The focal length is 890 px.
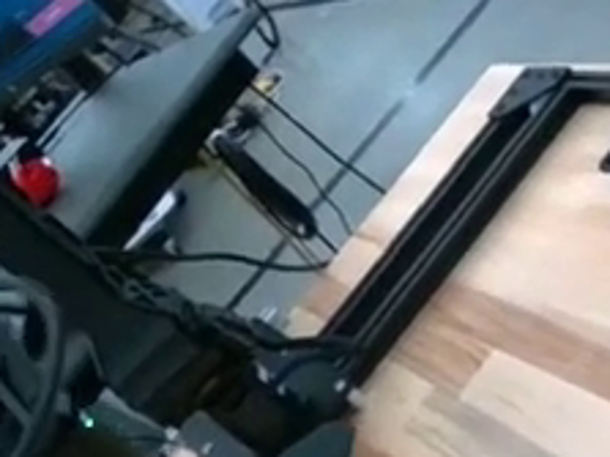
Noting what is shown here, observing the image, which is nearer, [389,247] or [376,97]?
[389,247]

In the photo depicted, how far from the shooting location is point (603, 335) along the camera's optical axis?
21.39 inches

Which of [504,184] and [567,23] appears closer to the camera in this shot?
[504,184]

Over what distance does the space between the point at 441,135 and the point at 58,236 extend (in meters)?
0.414

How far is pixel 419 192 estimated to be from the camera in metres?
0.826

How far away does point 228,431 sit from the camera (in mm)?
687

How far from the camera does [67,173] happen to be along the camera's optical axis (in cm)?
124.8

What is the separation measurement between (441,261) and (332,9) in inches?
165.14

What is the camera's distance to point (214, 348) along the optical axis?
25.33 inches

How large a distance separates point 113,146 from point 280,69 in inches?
139.51

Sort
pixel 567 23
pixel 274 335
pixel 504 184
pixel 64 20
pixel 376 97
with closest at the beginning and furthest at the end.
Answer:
1. pixel 504 184
2. pixel 274 335
3. pixel 64 20
4. pixel 567 23
5. pixel 376 97

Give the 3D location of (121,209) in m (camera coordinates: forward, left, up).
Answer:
(1.053, 0.203, 0.019)

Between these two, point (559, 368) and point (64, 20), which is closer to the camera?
point (559, 368)

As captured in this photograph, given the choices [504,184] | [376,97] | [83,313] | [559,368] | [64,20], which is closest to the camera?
[559,368]

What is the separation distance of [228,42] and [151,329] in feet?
1.975

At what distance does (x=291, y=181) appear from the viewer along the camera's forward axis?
3515 mm

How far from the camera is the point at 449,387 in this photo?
0.618m

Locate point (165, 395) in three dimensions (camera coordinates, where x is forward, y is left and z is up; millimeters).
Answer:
(632, 96, -117)

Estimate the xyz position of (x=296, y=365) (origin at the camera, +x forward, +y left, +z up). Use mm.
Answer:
(707, 5, -109)

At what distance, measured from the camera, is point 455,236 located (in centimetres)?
72.0

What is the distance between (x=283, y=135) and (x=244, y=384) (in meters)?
3.275

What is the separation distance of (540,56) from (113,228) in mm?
2137

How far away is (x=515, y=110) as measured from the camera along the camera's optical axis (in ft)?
2.530
